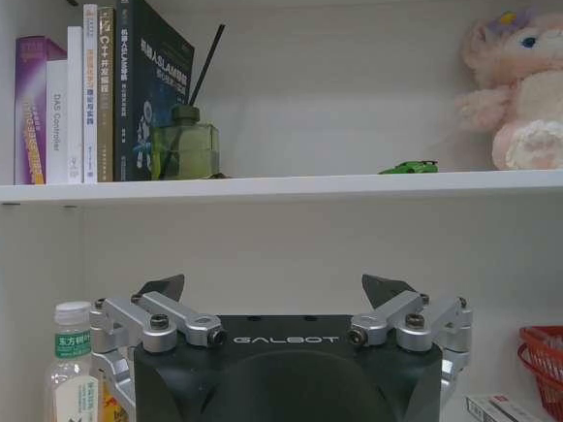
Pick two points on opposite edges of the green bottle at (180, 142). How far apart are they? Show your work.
Physical size ≈ 9.3 cm
Edges: (152, 142), (217, 142)
Size in pixels = 217 − 152 = 65 px
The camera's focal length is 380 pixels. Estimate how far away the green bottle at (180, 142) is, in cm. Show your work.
Distance = focal length × physical size ÷ size in pixels = 380 × 9.3 ÷ 65 = 54.4 cm
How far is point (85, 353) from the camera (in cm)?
44.6
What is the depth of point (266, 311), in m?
0.65
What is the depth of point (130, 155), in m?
0.48
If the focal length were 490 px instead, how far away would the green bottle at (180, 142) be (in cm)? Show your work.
Distance = focal length × physical size ÷ size in pixels = 490 × 9.3 ÷ 65 = 70.1 cm
